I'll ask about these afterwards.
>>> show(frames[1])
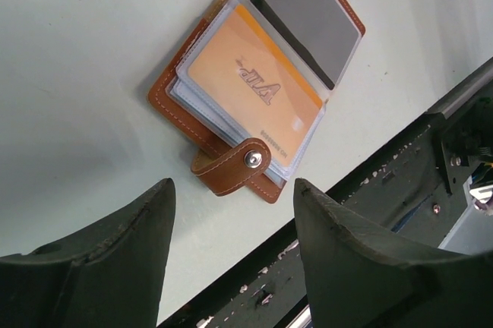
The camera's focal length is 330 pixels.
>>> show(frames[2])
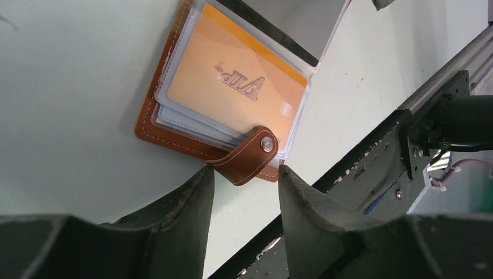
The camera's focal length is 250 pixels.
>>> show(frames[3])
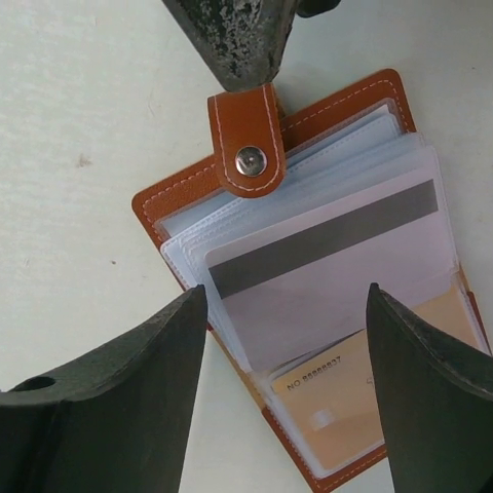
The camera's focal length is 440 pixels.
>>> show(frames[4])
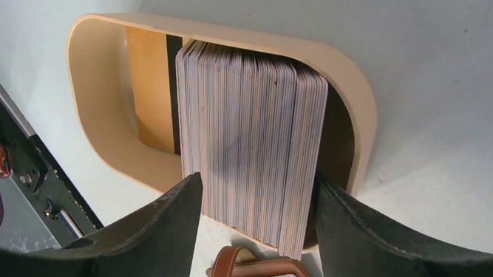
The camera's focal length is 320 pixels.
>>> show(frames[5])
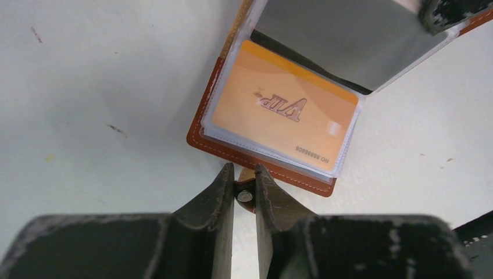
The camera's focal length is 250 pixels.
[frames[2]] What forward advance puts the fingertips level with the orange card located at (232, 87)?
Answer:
around 3.2 centimetres
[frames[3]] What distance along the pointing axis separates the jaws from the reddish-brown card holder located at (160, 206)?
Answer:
around 2.7 centimetres
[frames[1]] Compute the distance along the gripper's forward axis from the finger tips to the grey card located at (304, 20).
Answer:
around 11.3 centimetres
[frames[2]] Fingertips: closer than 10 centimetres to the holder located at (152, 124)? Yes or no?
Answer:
yes
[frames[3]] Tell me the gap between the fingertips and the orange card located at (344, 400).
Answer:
around 6.4 centimetres
